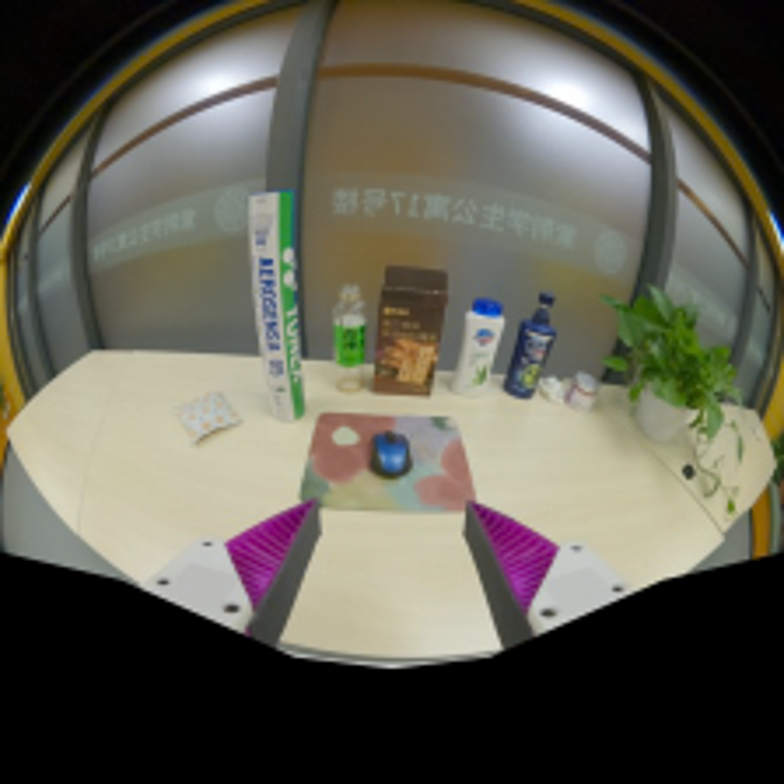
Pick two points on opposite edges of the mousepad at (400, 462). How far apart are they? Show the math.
Actual size ~ 25.3 cm
Edge pixels: (309, 462), (467, 462)
Size in pixels = 467 - 309 = 158 px
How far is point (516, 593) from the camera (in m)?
0.075
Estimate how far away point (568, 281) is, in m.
0.669
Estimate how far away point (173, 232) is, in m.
0.585
